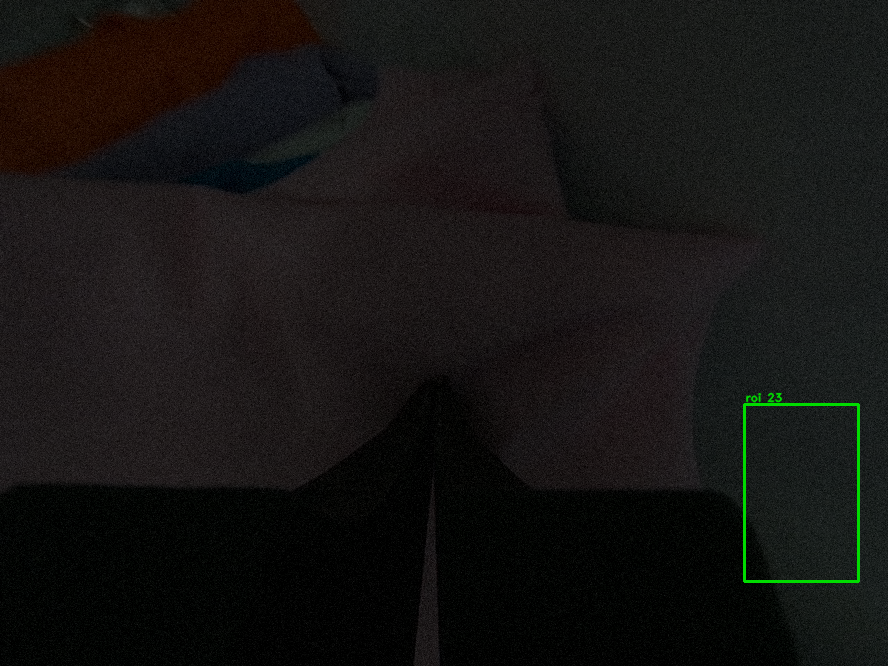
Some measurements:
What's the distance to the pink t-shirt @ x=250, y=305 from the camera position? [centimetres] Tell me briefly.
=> The pink t-shirt @ x=250, y=305 has a depth from the camera of 14.1 centimetres.
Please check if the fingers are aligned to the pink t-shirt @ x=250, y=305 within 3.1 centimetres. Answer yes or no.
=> No
